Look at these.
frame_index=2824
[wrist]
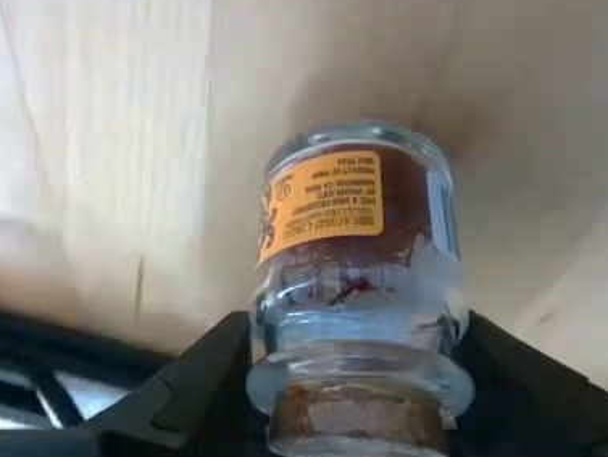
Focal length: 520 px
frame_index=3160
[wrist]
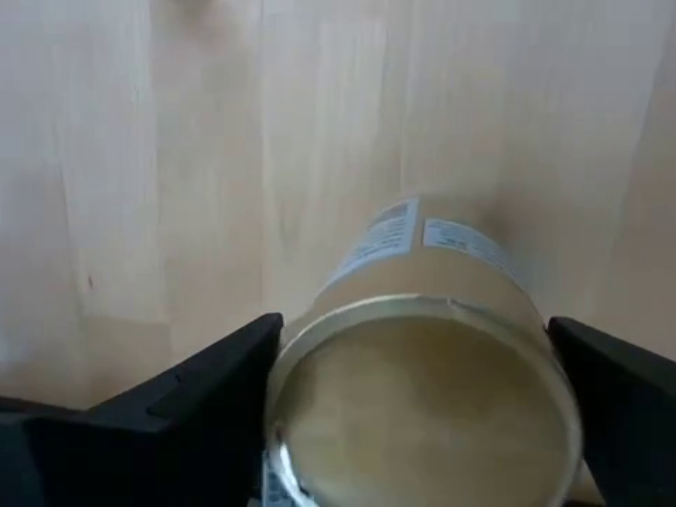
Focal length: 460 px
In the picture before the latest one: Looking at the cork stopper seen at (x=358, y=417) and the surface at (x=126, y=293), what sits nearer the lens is the cork stopper seen at (x=358, y=417).
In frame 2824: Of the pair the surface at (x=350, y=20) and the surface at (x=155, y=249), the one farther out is the surface at (x=155, y=249).
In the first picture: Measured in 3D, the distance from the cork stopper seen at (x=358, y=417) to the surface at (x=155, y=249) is 10 centimeters.
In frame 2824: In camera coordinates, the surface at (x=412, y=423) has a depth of 7 centimeters.
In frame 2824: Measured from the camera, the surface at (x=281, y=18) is 10 centimeters away.
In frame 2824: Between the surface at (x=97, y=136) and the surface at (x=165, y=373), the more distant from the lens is the surface at (x=97, y=136).
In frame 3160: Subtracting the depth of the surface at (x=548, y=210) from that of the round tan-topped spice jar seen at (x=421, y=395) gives -9 centimeters.
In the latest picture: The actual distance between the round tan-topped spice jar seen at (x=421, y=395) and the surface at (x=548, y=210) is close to 12 centimeters.
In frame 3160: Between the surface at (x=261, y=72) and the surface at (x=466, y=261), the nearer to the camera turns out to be the surface at (x=466, y=261).
